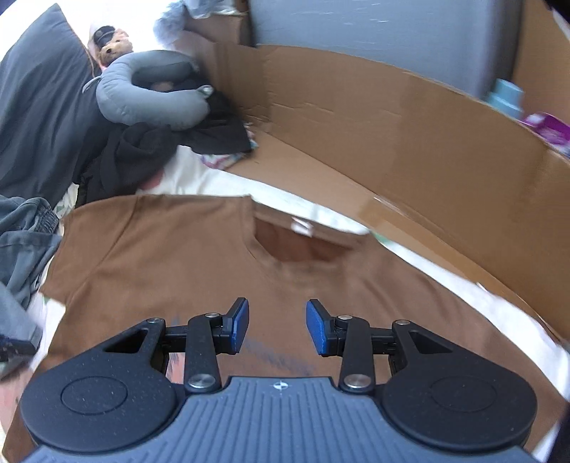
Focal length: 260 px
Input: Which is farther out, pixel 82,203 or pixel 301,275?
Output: Pixel 82,203 lies farther out.
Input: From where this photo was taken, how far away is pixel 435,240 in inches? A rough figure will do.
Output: Looks like 15 in.
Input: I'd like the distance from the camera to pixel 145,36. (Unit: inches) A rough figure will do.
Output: Looks like 19 in.
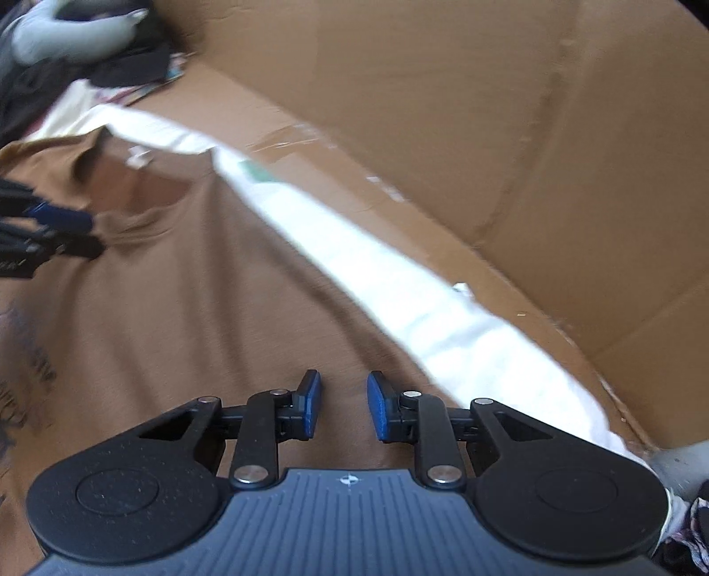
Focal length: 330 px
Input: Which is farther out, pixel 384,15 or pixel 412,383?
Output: Pixel 384,15 lies farther out.
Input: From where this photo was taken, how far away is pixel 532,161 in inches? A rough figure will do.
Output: Looks like 6 in.
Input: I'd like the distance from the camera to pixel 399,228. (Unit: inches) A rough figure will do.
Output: Looks like 8 in.
